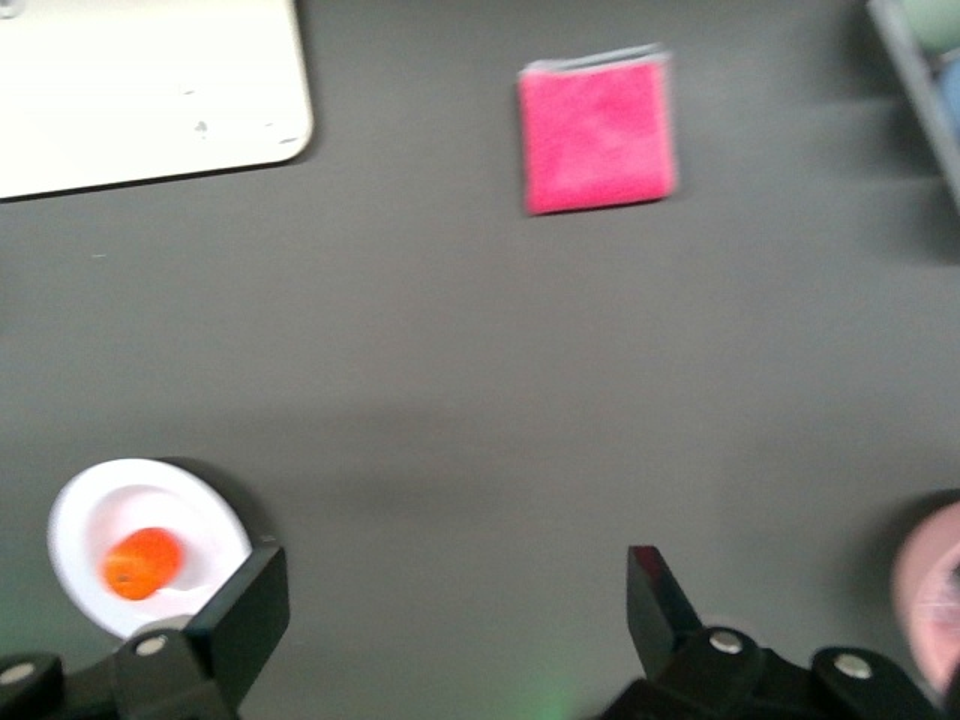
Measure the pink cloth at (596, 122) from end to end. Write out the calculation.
Actual size ≈ 12.2 cm
Endpoints: (592, 56), (602, 206)
Size in the image = √((602 − 592)² + (206 − 56)²) = 150 px
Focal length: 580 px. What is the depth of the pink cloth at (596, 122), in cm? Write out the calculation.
Distance = focal length × actual size ÷ size in the image = 580 × 12.2 ÷ 150 = 47.2 cm
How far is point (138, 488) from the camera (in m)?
0.599
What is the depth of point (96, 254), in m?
0.570
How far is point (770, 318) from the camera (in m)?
0.514
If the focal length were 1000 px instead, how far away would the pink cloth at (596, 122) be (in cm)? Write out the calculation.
Distance = focal length × actual size ÷ size in the image = 1000 × 12.2 ÷ 150 = 81.3 cm
